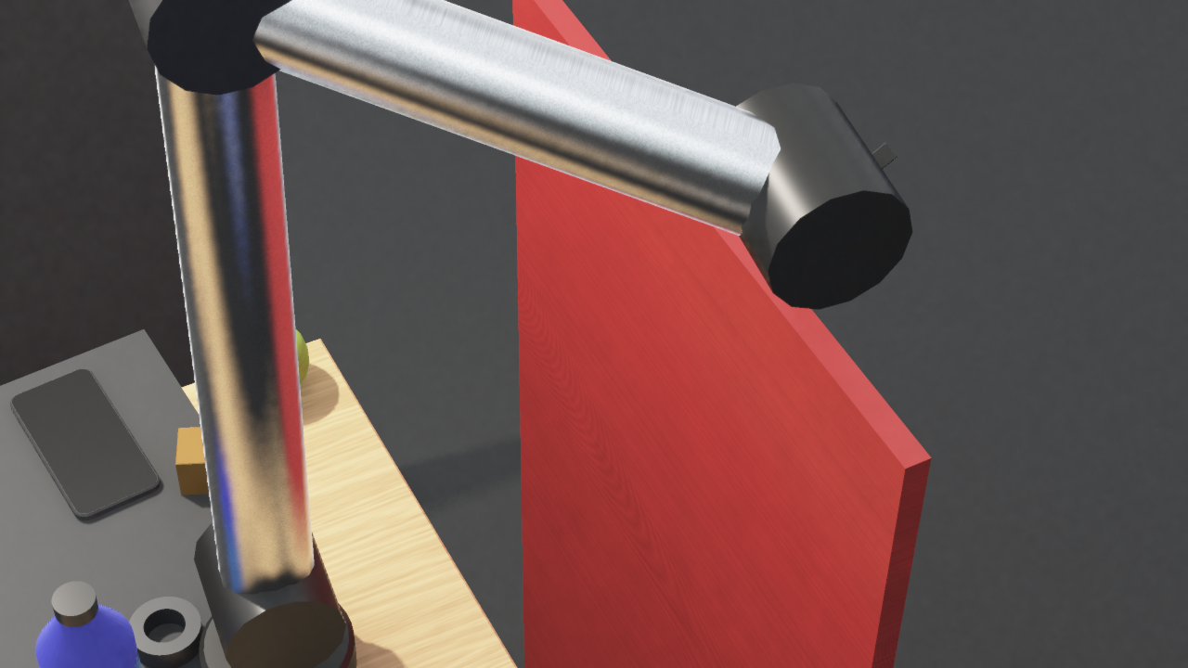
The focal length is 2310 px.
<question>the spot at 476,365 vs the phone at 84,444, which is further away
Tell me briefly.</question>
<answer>Looks like the spot at 476,365.</answer>
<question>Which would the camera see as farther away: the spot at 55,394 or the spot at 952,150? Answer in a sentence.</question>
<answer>The spot at 952,150 is the farther one.</answer>
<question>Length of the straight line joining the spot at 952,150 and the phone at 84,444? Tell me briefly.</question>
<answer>Close to 1.56m.</answer>
